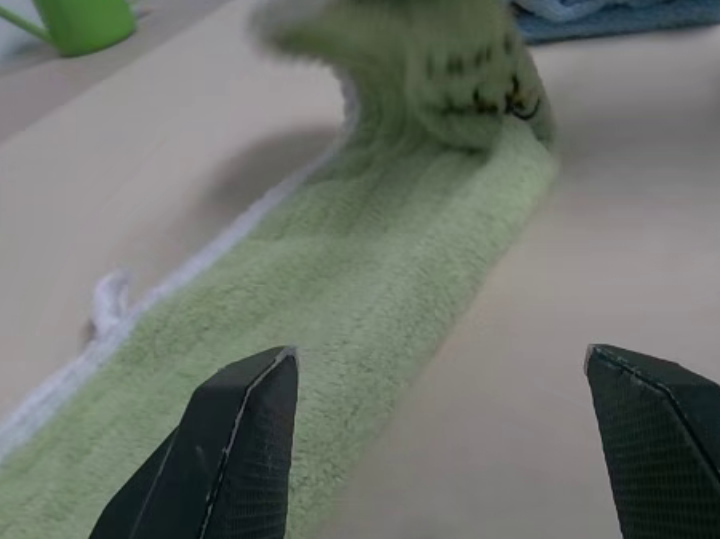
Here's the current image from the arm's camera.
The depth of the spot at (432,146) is 251 millimetres.
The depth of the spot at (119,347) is 194 millimetres.
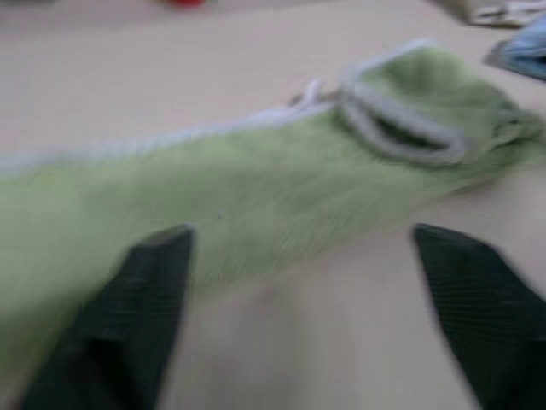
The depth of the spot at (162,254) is 78 millimetres.
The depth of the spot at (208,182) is 165 millimetres.
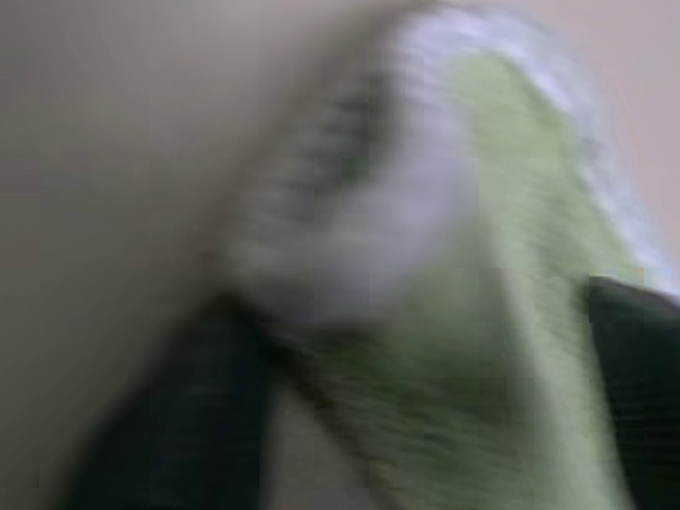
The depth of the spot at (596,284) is 94 millimetres.
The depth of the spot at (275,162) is 91 millimetres.
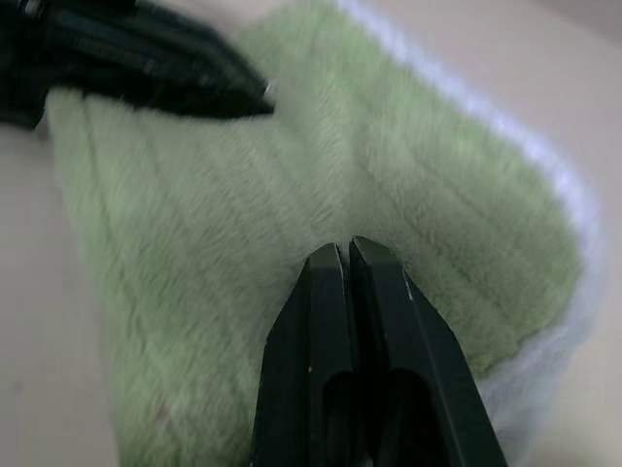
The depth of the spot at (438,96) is 115 millimetres.
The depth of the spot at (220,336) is 79 millimetres.
